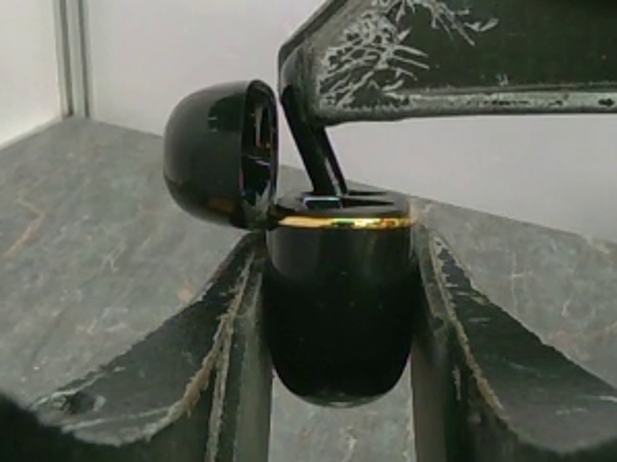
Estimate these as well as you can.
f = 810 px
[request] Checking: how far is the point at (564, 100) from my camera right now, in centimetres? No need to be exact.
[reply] about 14 cm
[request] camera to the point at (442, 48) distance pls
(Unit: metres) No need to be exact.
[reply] about 0.13 m
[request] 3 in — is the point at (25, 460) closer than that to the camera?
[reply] yes
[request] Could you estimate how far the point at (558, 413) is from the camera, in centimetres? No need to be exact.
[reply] about 7 cm
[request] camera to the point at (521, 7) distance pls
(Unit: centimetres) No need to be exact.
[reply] about 14 cm
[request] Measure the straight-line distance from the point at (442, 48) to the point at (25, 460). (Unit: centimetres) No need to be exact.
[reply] about 11 cm
